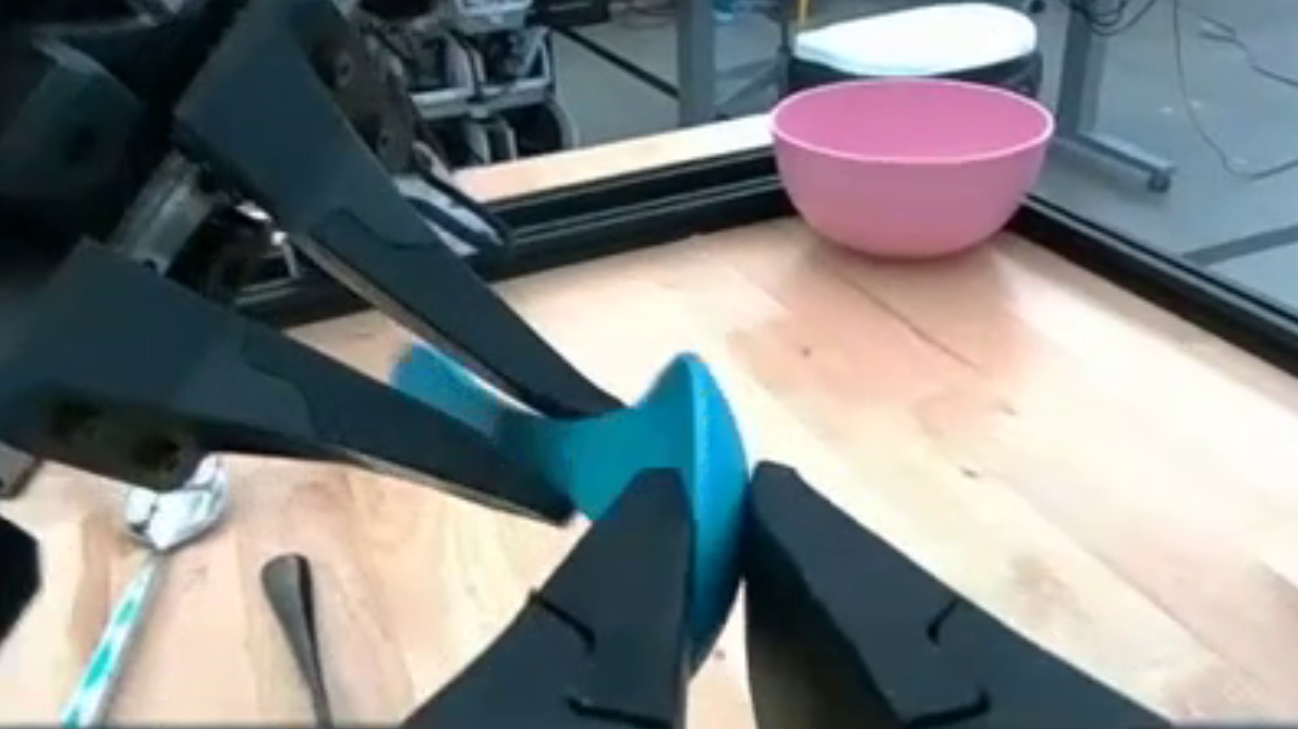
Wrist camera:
**Question:** Where would you grab the teal-and-white handle, its right or left side, to pull it out toward the nearest side edge of the image?
**Answer:** Left

**Question:** In a left-right mirrored copy of this photo, which side shows the pink bowl at (874, 197), left or right?
**Answer:** Left

